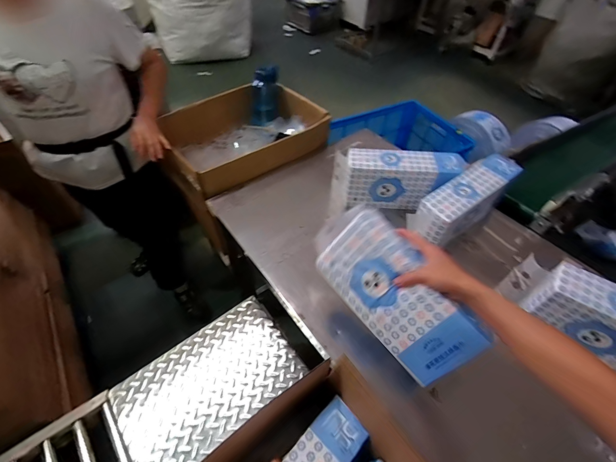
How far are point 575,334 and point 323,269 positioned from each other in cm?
59.2

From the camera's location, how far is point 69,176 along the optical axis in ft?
3.464

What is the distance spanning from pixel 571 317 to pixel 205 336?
1007 millimetres

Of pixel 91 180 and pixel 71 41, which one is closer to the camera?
pixel 71 41

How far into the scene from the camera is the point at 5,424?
889 millimetres

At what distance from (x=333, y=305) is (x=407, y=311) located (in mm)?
249

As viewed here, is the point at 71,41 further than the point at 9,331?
No

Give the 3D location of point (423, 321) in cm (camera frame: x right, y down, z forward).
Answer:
(21.1, 16.5, 55.9)

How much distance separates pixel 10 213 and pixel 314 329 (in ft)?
5.805

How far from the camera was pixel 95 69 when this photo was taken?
91.8 centimetres

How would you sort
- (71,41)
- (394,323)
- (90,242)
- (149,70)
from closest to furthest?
(394,323) < (71,41) < (149,70) < (90,242)

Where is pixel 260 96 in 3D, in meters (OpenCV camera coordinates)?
(-0.210, -0.593, 1.356)

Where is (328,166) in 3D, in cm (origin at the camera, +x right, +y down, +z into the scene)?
(8.1, -25.6, 121.4)

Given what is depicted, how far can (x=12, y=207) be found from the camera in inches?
63.39

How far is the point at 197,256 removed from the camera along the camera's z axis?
65.65 inches

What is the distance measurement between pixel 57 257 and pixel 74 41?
1.420 meters

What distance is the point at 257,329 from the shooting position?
3.466 feet

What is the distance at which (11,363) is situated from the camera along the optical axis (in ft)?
3.269

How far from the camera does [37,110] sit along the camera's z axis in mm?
876

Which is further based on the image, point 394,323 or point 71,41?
point 71,41

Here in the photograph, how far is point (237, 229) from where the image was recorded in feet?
2.981

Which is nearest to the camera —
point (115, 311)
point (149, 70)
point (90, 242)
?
point (149, 70)

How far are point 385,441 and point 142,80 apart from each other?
1.255 meters
